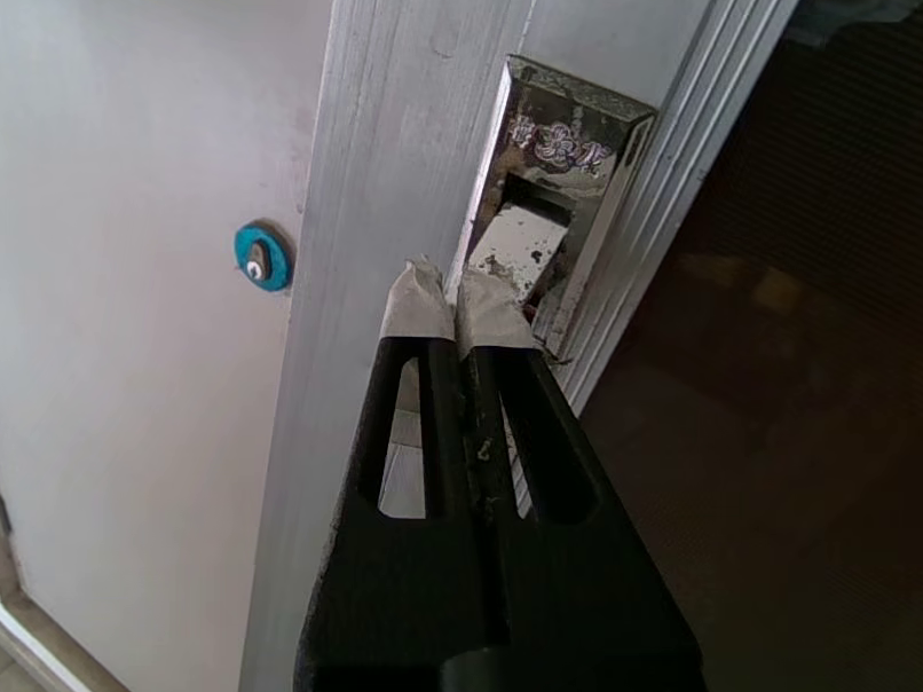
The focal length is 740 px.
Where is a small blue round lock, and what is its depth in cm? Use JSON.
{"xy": [260, 246], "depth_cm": 51.8}
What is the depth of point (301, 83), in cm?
44.2
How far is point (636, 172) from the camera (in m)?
0.14
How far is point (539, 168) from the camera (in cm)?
14.3
